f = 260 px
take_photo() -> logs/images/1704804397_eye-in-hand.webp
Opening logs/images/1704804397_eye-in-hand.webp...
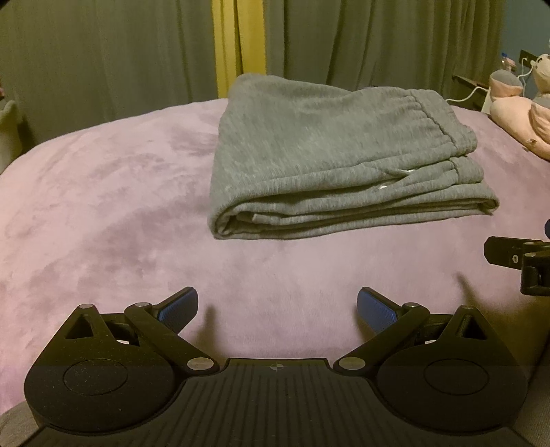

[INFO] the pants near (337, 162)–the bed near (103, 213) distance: 0.26 meters
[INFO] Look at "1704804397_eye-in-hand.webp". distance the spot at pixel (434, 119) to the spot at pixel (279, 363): 0.34 meters
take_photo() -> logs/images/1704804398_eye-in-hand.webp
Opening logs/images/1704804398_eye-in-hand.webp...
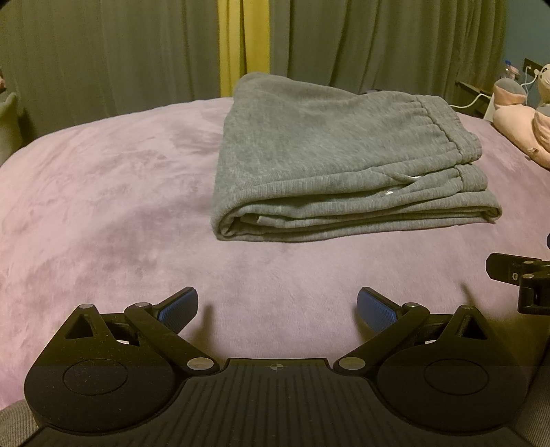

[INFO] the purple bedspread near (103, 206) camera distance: 0.26 meters
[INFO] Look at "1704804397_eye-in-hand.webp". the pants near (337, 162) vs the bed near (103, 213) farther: the bed
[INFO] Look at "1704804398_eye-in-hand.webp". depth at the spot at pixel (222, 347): 0.16 meters
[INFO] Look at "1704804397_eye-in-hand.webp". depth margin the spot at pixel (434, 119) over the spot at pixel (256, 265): 0.05 meters
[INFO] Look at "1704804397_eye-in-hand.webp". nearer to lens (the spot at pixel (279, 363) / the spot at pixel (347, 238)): the spot at pixel (279, 363)
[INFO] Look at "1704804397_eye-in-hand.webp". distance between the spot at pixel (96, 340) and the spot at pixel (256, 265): 0.16 meters
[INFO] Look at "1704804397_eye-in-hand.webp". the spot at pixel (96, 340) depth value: 0.06 meters
